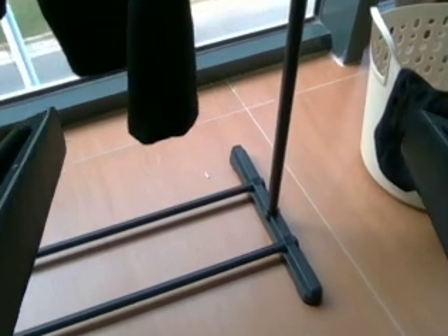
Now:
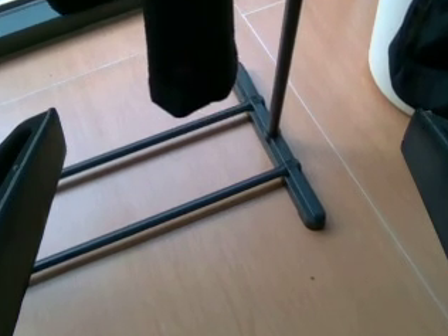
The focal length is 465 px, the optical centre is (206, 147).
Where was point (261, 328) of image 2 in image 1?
out of view
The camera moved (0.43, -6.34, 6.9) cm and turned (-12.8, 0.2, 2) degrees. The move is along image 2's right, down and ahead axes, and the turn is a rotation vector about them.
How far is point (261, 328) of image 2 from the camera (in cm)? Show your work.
Same point in image 1: out of view, so can't triangulate
Depth by eye ≈ 79.0 cm
